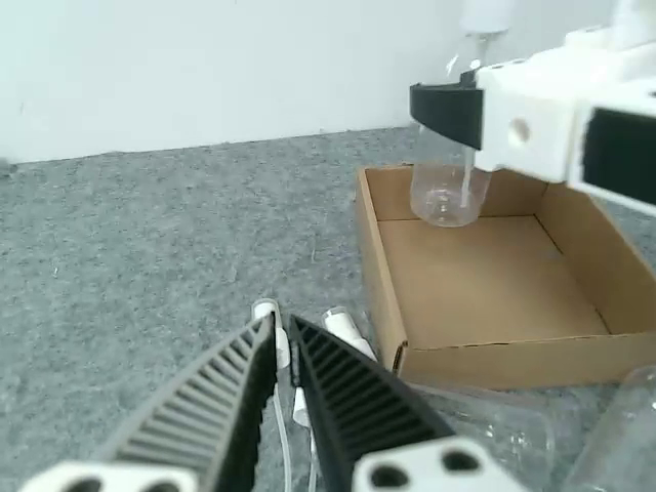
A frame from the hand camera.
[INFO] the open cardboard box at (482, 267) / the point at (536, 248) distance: 5.4 centimetres.
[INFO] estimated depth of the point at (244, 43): 48.3 centimetres.
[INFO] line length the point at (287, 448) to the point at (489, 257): 23.3 centimetres.
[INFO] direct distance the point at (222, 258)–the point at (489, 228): 24.0 centimetres.
